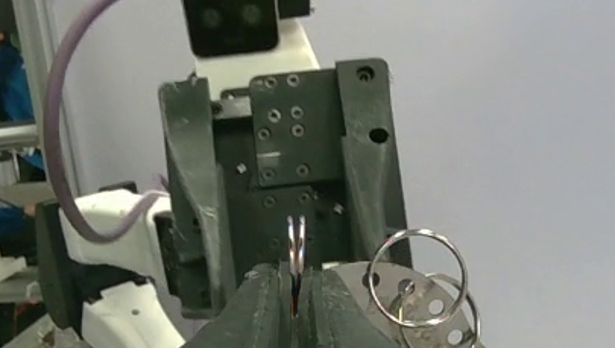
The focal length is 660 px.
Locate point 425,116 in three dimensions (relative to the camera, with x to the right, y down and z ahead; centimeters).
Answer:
(12.6, -6.1, 70.3)

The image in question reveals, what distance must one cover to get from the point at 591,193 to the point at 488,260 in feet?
0.425

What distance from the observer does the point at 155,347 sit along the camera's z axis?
574 mm

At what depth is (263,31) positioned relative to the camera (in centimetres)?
30.0

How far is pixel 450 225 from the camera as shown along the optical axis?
726 mm

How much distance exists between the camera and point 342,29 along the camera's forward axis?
69.6 cm

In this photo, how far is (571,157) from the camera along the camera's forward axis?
691 millimetres

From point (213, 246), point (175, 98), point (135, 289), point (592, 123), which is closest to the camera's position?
point (213, 246)

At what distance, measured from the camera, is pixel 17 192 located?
891 mm

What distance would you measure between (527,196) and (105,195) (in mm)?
433

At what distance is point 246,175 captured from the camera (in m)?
0.282

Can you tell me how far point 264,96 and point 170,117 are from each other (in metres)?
0.042

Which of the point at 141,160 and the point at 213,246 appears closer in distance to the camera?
the point at 213,246

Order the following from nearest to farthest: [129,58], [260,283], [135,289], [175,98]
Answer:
[260,283] < [175,98] < [135,289] < [129,58]

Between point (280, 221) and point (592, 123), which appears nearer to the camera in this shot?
point (280, 221)

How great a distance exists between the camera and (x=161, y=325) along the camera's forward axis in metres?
0.584

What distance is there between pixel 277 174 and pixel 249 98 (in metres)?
0.036

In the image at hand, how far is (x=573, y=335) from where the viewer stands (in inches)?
28.85

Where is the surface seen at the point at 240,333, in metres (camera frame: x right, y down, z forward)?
(-0.010, 0.024, 0.098)

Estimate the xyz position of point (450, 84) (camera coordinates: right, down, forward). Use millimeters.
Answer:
(149, -93, 693)

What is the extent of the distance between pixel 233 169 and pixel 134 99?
50.3 centimetres

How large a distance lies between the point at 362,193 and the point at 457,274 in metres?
0.520
